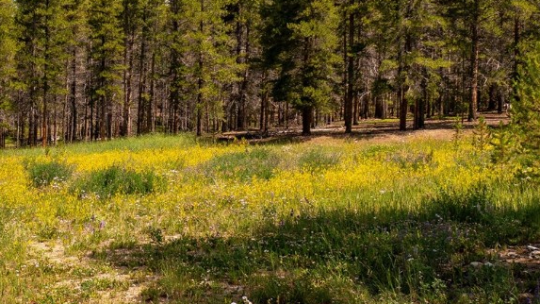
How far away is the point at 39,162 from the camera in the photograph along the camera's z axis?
16880 mm

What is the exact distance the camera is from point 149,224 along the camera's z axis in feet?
35.3

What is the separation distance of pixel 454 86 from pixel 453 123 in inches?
235

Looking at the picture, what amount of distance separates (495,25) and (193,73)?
1778cm

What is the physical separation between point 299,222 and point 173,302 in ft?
13.7

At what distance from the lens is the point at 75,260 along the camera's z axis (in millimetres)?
8341

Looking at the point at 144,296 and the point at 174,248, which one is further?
the point at 174,248

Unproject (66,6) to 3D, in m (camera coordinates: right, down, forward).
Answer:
(-14.59, -10.57, 34.55)

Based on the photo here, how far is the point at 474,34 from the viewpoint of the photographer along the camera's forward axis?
30.9m

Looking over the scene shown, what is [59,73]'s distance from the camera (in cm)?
3206

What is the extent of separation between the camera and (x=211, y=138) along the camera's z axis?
32.6 metres

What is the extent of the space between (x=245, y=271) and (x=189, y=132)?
2795 cm

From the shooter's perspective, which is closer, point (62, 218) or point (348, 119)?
point (62, 218)

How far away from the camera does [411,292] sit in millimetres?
6975

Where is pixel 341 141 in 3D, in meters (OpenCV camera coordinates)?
(3.31, -0.65, 28.51)

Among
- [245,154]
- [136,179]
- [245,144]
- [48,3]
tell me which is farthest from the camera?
[48,3]

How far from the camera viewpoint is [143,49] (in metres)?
39.8

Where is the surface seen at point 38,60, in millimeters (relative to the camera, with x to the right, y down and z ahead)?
(-14916, -5891, 30755)

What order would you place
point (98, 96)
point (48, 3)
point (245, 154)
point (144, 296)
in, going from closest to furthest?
point (144, 296) → point (245, 154) → point (48, 3) → point (98, 96)

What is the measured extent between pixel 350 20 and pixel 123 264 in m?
27.2

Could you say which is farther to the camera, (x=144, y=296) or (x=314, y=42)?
(x=314, y=42)

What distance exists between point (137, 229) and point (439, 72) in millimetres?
29524

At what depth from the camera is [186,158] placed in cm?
2024
